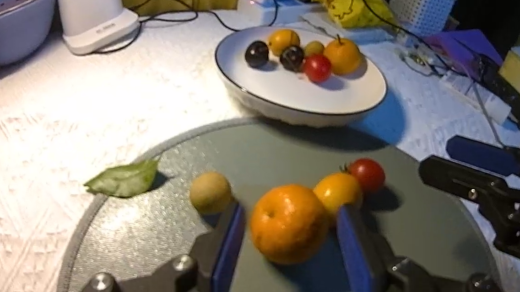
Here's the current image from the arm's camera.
(1) The tomato seen at column 317, row 68: how wide?
Solution: 3 centimetres.
(2) Does the smaller orange fruit seen at column 289, row 220 stretch wider than 8.6 centimetres?
Options: No | Yes
Solution: No
(3) Which sits closer to the camera, the tomato seen at column 317, row 68 or the green leaf, in this frame?
Options: the green leaf | the tomato
Solution: the green leaf
